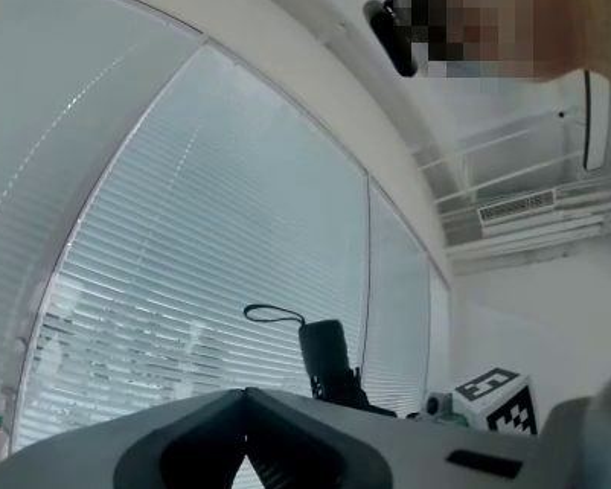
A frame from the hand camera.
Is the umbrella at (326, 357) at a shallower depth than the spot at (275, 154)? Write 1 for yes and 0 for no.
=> 1
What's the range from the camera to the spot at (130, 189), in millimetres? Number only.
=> 445
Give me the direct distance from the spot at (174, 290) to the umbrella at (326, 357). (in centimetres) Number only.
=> 43
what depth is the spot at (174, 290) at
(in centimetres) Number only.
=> 46
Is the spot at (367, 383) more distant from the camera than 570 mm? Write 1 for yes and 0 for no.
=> 1
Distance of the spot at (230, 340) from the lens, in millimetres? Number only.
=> 536
